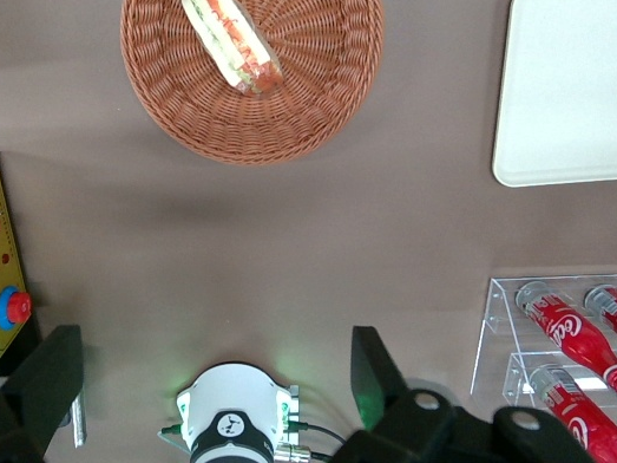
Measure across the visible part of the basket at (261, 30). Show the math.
Actual size: about 28.7 cm
Endpoints: (122, 30), (381, 30)
Size in the image = 381 - 122 = 259 px
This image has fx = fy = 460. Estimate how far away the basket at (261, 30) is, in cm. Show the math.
Distance = focal length * actual size / size in the image = 460 * 28.7 / 259 = 51.0 cm
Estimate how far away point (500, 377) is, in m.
0.755
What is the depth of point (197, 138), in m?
0.558
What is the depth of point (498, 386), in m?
0.762
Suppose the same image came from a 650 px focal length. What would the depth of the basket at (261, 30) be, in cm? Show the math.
Distance = focal length * actual size / size in the image = 650 * 28.7 / 259 = 72.0 cm
